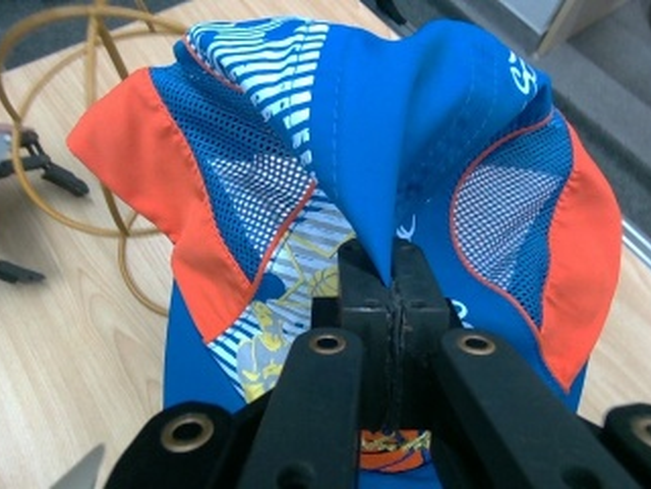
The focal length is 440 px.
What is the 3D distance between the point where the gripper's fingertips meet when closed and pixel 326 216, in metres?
0.024

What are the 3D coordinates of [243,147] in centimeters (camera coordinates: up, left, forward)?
(2.8, 2.3, 12.7)

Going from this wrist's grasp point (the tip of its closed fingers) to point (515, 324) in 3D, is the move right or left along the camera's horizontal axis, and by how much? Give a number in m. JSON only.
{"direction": "right", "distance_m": 0.044}

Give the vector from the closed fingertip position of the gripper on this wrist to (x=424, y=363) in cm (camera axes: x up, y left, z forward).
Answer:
(-1.5, -0.6, -3.2)

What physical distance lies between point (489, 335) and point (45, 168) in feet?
1.532

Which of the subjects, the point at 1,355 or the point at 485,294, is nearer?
the point at 485,294

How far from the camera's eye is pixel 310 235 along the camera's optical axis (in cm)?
12.9

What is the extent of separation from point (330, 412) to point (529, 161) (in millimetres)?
104

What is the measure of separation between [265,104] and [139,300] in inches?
14.22

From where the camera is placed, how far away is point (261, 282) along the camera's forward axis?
13.5 centimetres

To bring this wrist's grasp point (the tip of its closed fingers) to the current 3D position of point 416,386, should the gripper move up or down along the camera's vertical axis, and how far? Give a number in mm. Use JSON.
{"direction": "down", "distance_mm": 20}

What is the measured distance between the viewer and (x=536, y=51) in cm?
144.3

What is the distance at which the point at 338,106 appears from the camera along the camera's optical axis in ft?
0.314

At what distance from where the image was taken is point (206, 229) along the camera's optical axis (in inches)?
5.39

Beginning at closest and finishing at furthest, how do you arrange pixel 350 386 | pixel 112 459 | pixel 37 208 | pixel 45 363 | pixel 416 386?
pixel 350 386, pixel 416 386, pixel 112 459, pixel 45 363, pixel 37 208

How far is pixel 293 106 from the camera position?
0.314ft

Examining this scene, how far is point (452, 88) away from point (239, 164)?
0.063 metres

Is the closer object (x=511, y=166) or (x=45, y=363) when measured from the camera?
(x=511, y=166)

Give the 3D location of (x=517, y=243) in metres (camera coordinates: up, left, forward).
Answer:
(0.000, -0.058, 0.131)

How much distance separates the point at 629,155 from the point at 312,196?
1506 mm

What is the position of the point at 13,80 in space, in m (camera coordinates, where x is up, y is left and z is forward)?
(0.188, 0.357, 0.514)

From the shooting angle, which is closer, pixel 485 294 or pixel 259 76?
pixel 259 76

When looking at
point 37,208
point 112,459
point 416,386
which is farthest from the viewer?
point 37,208

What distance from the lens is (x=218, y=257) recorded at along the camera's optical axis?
135mm

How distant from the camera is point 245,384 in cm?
13.5

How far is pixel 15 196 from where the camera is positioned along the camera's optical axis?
0.452 m

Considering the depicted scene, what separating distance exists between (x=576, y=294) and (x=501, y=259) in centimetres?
2.5
